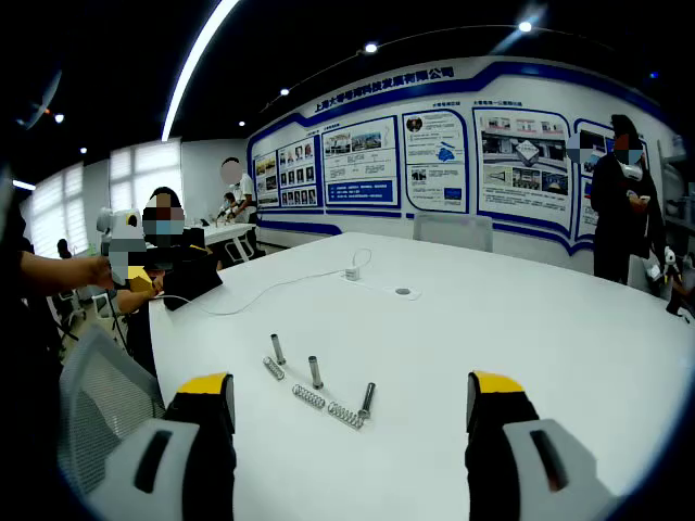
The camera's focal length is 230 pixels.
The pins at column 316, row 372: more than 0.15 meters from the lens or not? Yes
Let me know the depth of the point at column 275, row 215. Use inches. Approximately 160.6 inches.
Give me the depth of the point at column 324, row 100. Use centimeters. Depth: 254.3 centimeters.
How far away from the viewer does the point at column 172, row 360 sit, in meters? Looks like 0.328 meters.
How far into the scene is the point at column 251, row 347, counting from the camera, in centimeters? The camera is 39.5 centimeters from the point at column 251, row 347.
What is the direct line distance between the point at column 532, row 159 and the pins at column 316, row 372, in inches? Roughly 87.1 inches in a straight line.
